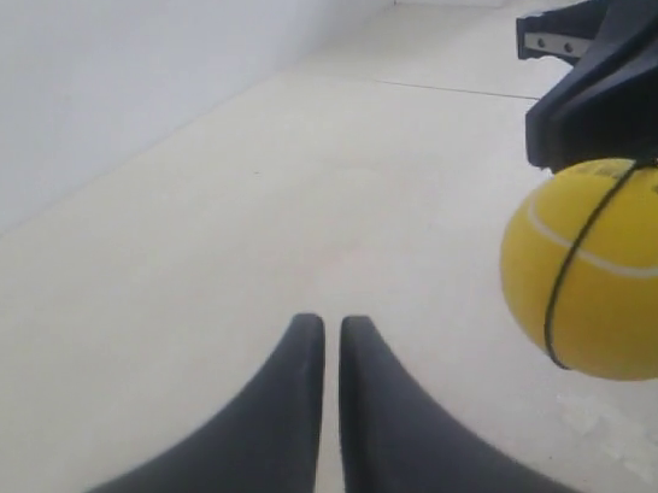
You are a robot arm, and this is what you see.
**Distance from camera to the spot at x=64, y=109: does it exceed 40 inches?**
No.

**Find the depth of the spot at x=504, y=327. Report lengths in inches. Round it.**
Approx. 17 inches.

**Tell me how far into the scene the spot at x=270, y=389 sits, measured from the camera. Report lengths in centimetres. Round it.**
Approx. 9 centimetres.

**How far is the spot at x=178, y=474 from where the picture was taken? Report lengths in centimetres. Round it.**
Approx. 6 centimetres.

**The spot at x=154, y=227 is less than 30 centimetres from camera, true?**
No.

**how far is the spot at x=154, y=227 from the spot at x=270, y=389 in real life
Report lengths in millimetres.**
Approx. 539 millimetres.

